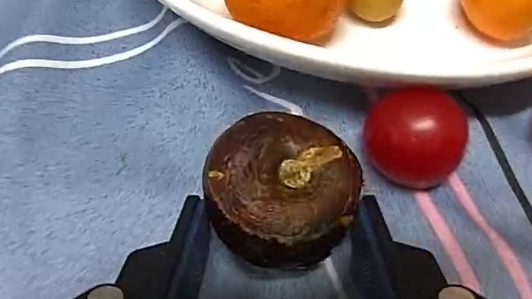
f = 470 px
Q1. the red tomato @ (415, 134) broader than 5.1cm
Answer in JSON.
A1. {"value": false}

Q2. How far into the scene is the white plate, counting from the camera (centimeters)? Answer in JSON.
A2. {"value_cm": 17.8}

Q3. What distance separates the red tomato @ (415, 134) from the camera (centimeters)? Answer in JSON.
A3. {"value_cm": 13.2}

